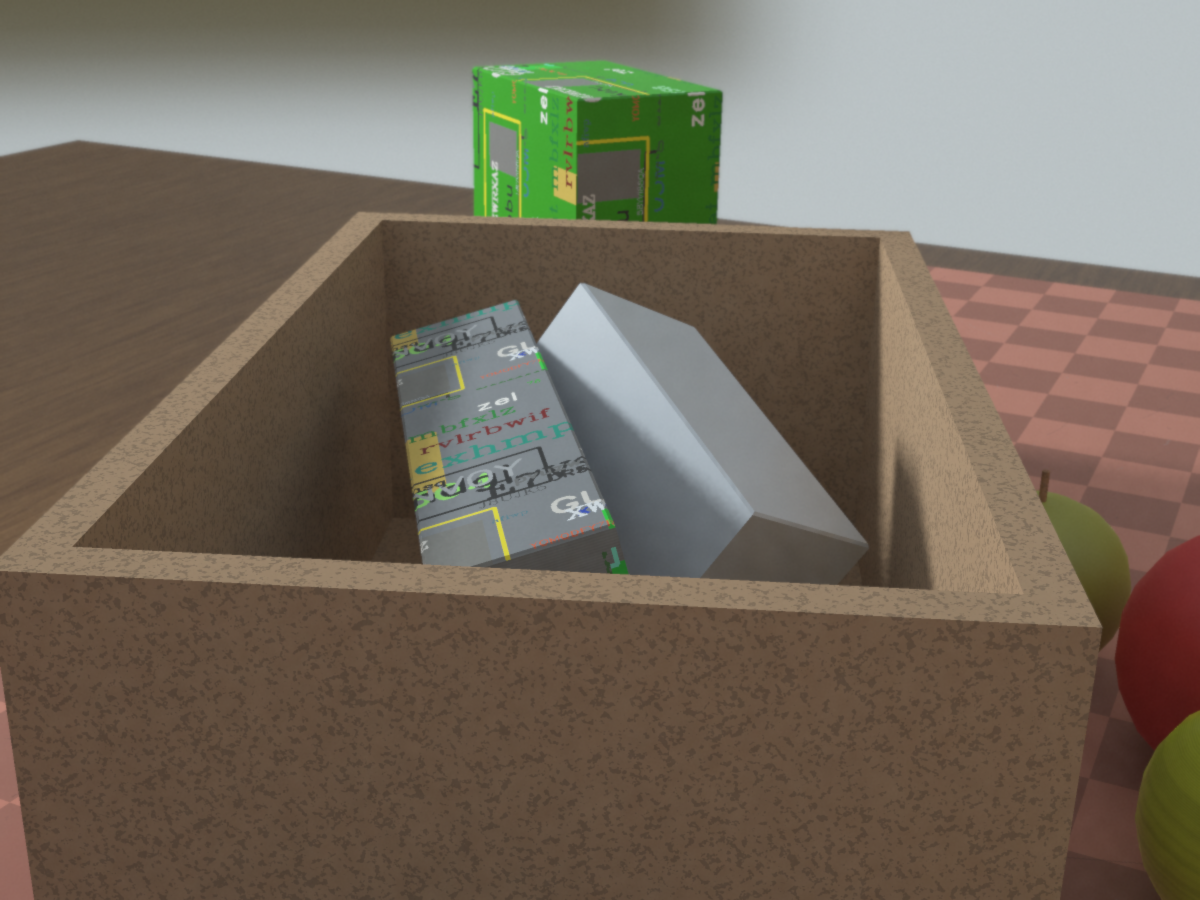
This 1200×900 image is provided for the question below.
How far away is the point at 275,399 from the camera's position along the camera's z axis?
0.418 m

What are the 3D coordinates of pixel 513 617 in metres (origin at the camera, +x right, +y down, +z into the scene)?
(-0.016, 0.030, 0.271)

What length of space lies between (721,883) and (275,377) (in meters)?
0.199

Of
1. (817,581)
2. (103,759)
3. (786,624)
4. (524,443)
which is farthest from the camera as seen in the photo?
(817,581)

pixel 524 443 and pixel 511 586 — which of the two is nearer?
pixel 511 586

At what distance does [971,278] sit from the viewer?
0.949m

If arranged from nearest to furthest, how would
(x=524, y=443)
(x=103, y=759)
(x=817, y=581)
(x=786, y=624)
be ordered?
1. (x=786, y=624)
2. (x=103, y=759)
3. (x=524, y=443)
4. (x=817, y=581)

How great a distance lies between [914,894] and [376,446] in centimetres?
31.2

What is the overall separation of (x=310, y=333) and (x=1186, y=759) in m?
0.266

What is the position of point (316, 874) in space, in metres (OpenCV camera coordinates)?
(-0.055, 0.083, 0.295)

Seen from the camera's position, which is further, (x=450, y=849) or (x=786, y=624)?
(x=450, y=849)

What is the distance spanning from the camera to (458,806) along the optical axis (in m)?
0.287

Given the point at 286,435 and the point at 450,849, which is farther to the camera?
the point at 286,435

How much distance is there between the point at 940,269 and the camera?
96.9cm

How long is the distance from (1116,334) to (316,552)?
0.537 meters

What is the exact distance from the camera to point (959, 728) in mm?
272

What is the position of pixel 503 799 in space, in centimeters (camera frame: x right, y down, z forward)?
(-1.8, 6.6, 28.6)

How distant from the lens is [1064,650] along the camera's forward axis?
26.5 centimetres

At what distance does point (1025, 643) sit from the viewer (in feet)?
0.870

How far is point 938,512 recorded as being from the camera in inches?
14.80

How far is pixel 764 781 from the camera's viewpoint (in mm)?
280

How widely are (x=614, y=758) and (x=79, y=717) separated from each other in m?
0.102

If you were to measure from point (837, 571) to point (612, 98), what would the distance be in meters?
0.236
